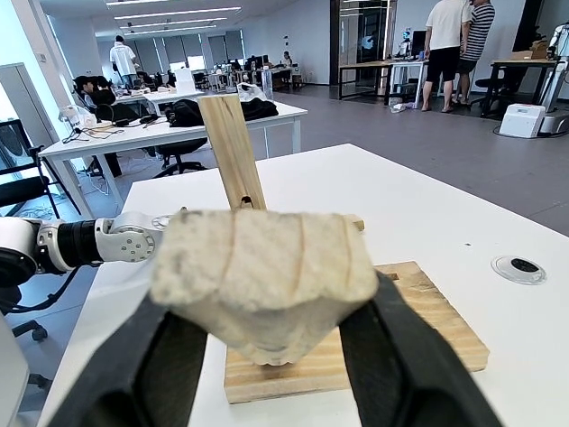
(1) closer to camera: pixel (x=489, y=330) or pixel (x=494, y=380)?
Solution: pixel (x=494, y=380)
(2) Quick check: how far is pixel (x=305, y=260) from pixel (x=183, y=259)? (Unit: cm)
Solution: 2.8
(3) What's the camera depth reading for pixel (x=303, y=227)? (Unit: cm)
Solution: 6.7
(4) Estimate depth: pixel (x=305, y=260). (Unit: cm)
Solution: 6.4
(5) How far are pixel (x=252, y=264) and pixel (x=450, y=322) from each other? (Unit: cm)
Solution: 26.1
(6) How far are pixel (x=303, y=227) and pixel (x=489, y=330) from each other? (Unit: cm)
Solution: 29.7
